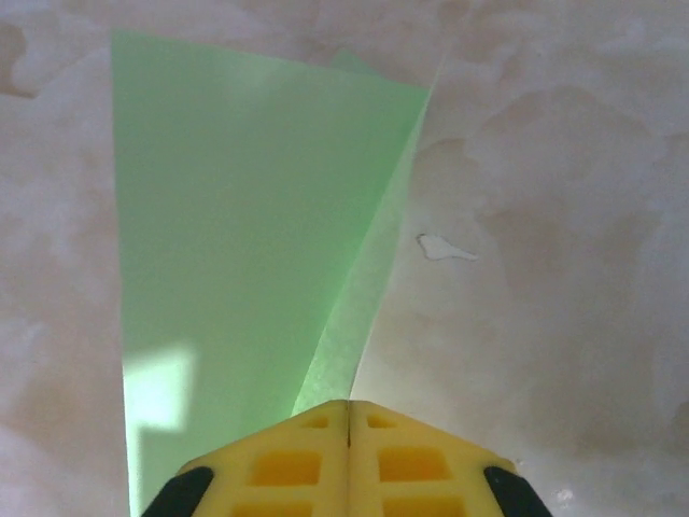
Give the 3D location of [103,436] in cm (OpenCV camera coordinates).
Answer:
(-7.4, 5.3, 12.8)

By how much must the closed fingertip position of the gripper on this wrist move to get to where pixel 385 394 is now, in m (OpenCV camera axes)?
(0.011, 0.001, 0.024)

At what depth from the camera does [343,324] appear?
11.9 cm

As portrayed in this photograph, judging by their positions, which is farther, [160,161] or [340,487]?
[160,161]

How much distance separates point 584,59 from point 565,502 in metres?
0.118

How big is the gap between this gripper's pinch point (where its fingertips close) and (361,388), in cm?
2.5

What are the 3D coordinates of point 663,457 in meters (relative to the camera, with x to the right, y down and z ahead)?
(0.082, 0.050, 0.107)

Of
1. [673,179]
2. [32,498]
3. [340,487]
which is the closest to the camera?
[340,487]

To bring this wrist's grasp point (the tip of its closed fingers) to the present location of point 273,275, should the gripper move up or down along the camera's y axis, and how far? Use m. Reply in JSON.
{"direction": "up", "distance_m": 0.032}

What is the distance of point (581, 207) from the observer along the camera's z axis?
11.2 cm

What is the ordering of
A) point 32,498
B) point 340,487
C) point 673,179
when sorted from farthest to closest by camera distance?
point 32,498 → point 673,179 → point 340,487

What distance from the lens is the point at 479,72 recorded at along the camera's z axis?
0.117m

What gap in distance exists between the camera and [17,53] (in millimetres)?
137

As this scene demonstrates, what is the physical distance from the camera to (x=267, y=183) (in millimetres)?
122

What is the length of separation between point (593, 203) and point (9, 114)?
18.0cm

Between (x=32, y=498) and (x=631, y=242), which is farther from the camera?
(x=32, y=498)

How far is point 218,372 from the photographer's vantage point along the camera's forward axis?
12.4 cm

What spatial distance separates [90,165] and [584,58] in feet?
0.484

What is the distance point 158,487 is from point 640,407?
13.7 centimetres

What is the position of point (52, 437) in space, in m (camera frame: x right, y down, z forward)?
(-0.091, 0.054, 0.130)

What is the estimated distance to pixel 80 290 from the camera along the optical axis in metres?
0.131

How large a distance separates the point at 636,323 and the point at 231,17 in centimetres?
14.3

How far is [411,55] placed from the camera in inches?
4.70

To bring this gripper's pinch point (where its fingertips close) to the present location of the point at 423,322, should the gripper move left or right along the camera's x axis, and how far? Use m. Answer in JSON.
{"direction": "right", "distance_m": 0.021}

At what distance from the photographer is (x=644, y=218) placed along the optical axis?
0.110m
